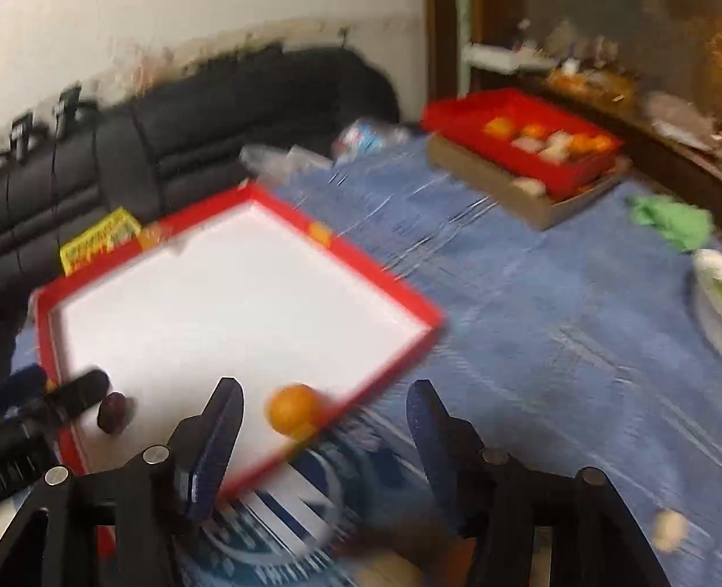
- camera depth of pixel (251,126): 102 cm
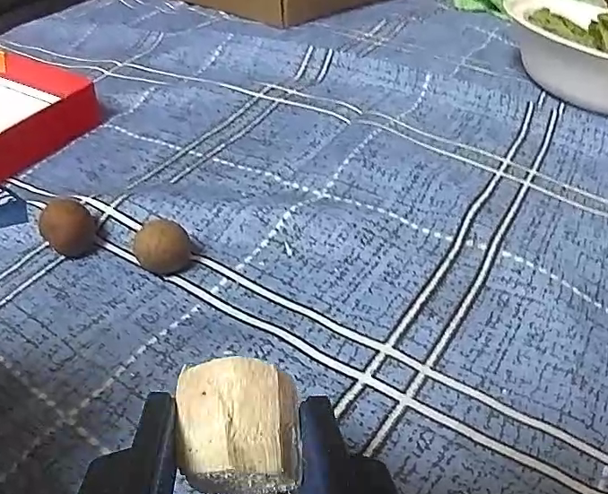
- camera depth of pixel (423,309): 20 cm
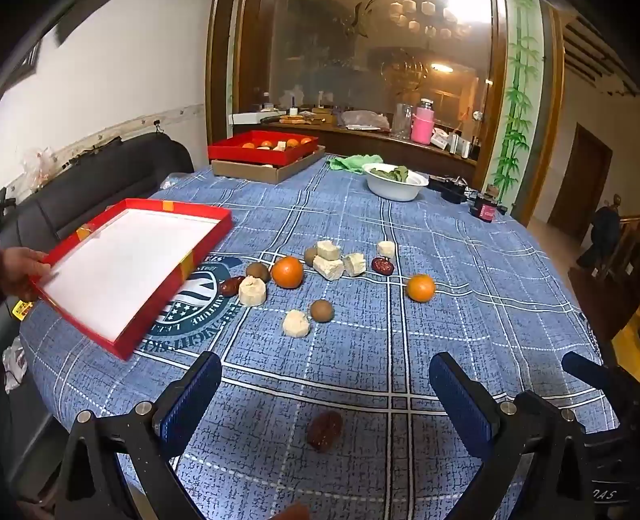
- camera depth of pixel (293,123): 99 cm
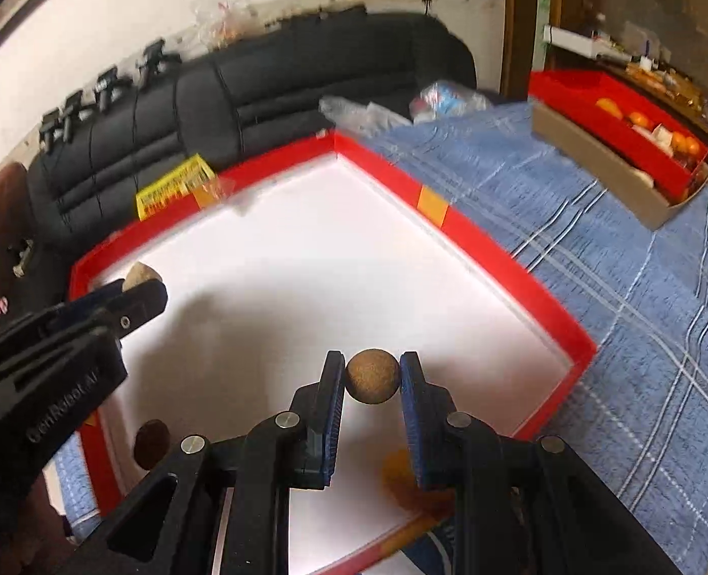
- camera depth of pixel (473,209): 23 cm
